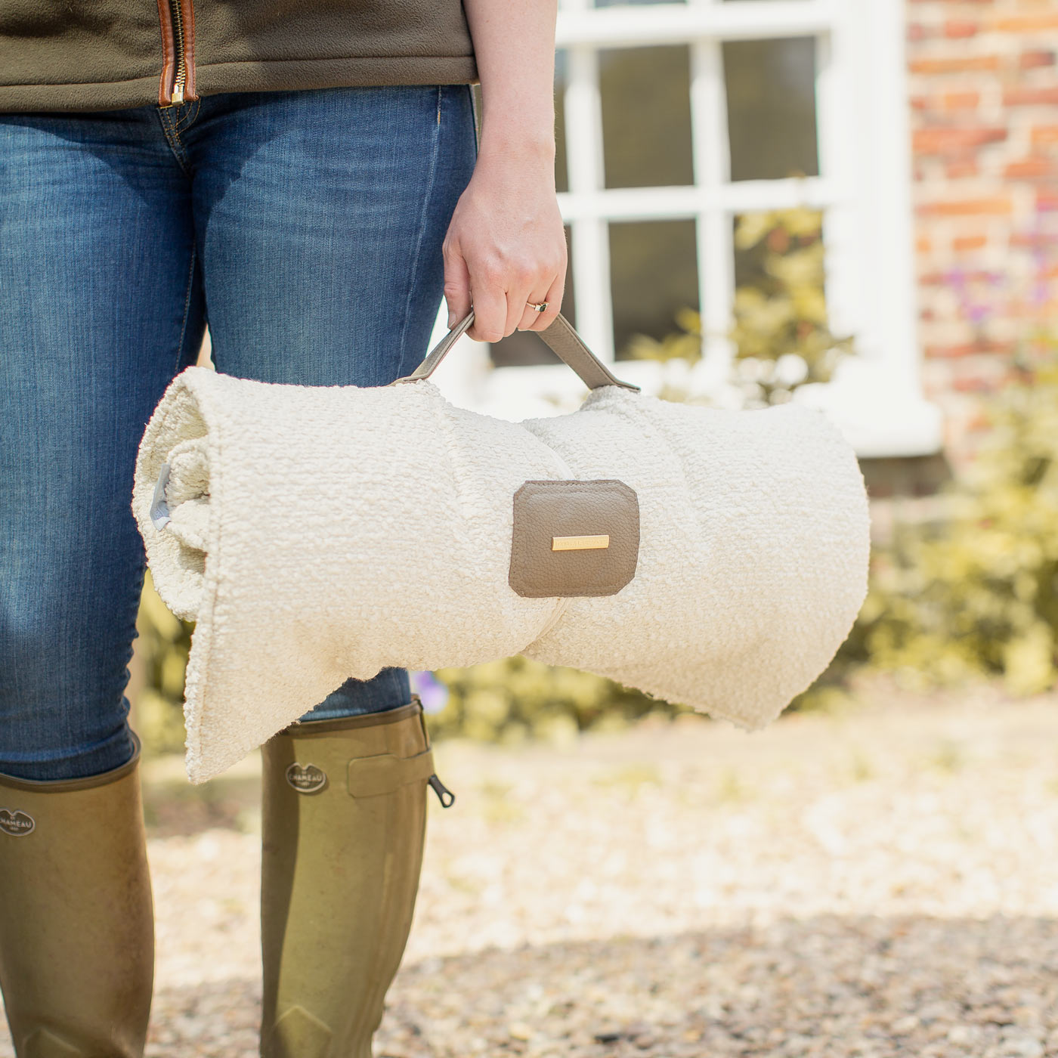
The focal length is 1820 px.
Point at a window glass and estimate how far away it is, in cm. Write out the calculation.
Position in the image: (647, 116)
Edge pixels: (643, 47), (648, 187)
Apparent size = √((648 - 643)² + (187 - 47)²) = 140 px
Physical size ≈ 33.6 cm
Depth = focal length · physical size / apparent size = 1820 · 33.6 / 140 = 436.8 cm
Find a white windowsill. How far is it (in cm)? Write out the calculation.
Position in the image: (844, 398)
Edge pixels: (434, 377), (938, 415)
Apparent size = √((938 - 434)² + (415 - 377)²) = 505 px
Physical size ≈ 118.3 cm
Depth = focal length · physical size / apparent size = 1820 · 118.3 / 505 = 426.3 cm
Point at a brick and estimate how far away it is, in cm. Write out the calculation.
Position in the image: (954, 139)
Edge pixels: (912, 143), (1005, 134)
Apparent size = √((1005 - 912)² + (143 - 134)²) = 93 px
Physical size ≈ 21.4 cm
Depth = focal length · physical size / apparent size = 1820 · 21.4 / 93 = 418.8 cm
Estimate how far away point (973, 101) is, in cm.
416.4
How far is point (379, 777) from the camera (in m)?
2.404
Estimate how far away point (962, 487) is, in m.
4.199
